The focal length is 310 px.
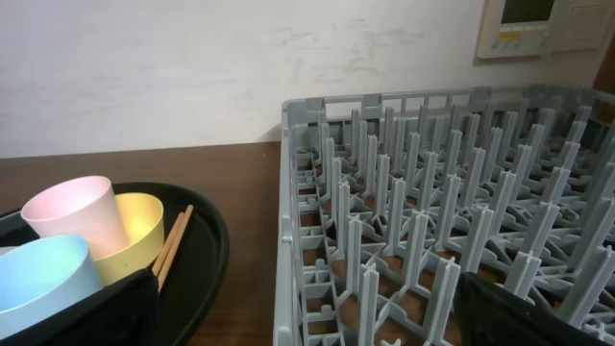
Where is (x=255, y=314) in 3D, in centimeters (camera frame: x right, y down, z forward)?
(-4.5, 13.0, 28.3)

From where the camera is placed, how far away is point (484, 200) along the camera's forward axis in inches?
15.50

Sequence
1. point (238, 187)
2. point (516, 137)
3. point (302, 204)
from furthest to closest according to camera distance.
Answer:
point (516, 137) > point (238, 187) > point (302, 204)

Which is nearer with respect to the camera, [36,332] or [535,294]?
[36,332]

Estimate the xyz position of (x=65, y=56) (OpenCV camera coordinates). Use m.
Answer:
(-0.419, -0.203, 0.542)

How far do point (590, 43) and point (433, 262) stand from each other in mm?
566

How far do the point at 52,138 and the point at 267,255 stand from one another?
55.5 centimetres

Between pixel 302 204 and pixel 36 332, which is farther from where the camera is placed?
pixel 302 204

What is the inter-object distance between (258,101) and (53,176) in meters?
0.392

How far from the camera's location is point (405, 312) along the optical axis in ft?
0.881

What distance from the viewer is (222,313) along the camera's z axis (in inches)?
11.24

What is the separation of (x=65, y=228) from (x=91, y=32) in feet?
1.318

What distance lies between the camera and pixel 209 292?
0.281 metres

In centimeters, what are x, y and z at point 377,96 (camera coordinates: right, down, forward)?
(12.2, -12.7, 52.3)

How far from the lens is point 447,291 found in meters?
0.212

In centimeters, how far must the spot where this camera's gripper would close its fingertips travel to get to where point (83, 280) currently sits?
21.5

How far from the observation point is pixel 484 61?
57.0cm

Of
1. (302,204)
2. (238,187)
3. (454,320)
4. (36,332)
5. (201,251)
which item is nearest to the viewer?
(36,332)

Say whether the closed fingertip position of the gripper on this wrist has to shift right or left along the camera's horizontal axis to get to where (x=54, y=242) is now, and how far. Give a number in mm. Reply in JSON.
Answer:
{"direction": "left", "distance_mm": 207}

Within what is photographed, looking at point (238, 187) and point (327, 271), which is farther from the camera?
point (238, 187)

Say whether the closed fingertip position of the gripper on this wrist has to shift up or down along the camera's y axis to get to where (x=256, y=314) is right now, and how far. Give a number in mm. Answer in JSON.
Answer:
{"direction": "down", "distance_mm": 95}

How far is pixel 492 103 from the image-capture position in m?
0.510

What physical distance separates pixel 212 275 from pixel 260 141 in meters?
0.357

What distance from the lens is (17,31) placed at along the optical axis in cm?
52.0

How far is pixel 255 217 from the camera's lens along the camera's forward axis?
413mm

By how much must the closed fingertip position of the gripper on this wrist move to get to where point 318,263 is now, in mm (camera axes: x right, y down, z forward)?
(14, 55, 211)

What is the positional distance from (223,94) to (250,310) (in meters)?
0.417
